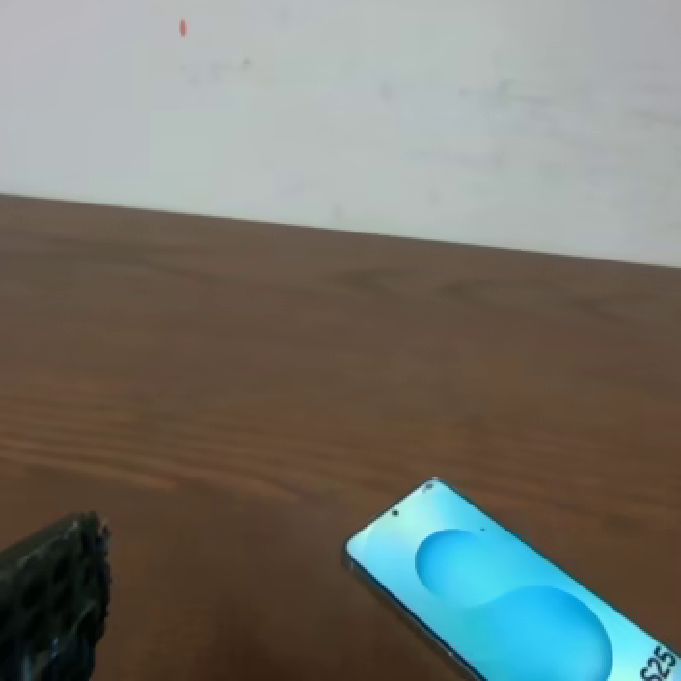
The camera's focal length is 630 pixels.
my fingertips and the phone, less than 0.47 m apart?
Yes
